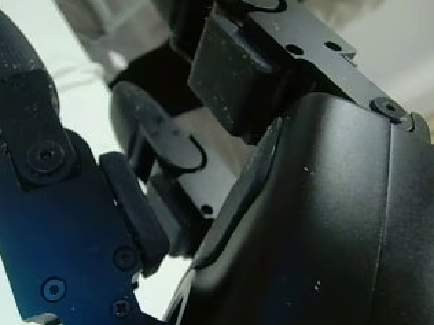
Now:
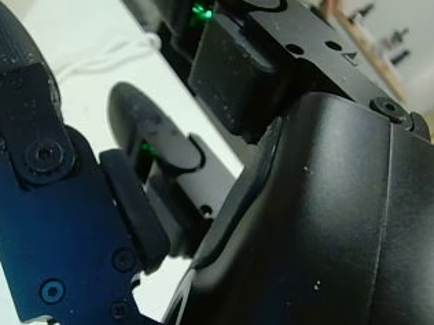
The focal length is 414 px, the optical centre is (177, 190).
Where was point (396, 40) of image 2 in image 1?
hidden
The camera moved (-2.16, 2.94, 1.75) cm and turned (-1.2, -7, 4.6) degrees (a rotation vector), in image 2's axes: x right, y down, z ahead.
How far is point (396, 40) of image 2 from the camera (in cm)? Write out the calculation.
Match in image 1: hidden, so can't triangulate
Estimated depth: about 307.4 cm
